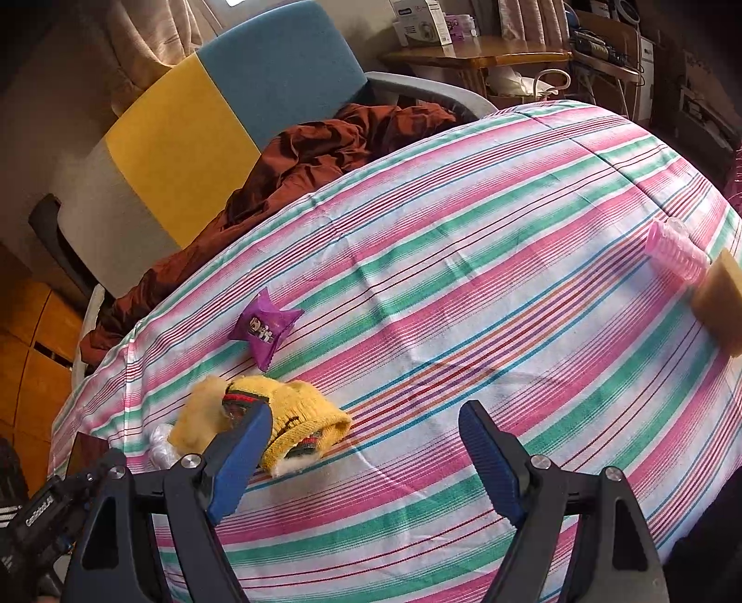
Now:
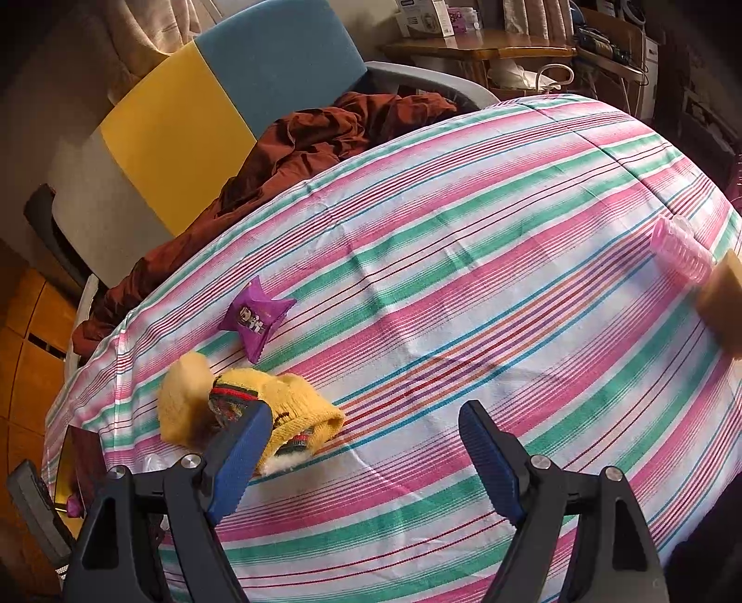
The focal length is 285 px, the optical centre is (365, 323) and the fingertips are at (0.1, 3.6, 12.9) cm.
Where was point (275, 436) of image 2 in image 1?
[285, 438]
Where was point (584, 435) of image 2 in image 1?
[580, 435]
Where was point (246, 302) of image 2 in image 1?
[255, 312]
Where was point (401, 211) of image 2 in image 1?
[403, 223]
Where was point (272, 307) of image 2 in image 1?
[281, 317]
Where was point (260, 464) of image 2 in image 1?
[271, 465]
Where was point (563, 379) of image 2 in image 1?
[559, 382]
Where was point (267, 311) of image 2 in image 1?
[276, 321]
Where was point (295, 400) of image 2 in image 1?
[304, 405]
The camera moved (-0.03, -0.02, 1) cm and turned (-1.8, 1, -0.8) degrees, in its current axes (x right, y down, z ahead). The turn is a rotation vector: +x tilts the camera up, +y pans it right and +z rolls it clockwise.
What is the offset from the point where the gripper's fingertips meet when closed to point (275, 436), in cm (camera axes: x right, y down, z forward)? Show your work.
In image 1: (285, 438)
Lens distortion: small
Corrected for the turn = (285, 438) rotated by (1.8, -1, 0.8) degrees = (279, 427)
Shift in y = 427 − 436 = -9 px, too small to triangulate
Depth ≈ 13.7 cm
Right of the camera ≈ -4.7 cm
Down from the camera ≈ 5.9 cm
From the fingertips = (right, down, depth) − fingertips = (-4.7, 5.9, 13.7) − (0.1, 3.6, 12.9) = (-4.8, 2.3, 0.8) cm
Is that point where the fingertips would close? no
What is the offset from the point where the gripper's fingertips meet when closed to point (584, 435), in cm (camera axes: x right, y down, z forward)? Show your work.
In image 1: (580, 435)
Lens distortion: too large to triangulate
Depth ≈ 11.7 cm
Right of the camera ≈ 12.4 cm
Down from the camera ≈ 6.4 cm
From the fingertips = (right, down, depth) − fingertips = (12.4, 6.4, 11.7) − (0.1, 3.6, 12.9) = (12.3, 2.8, -1.2) cm
Is that point where the fingertips would close? no
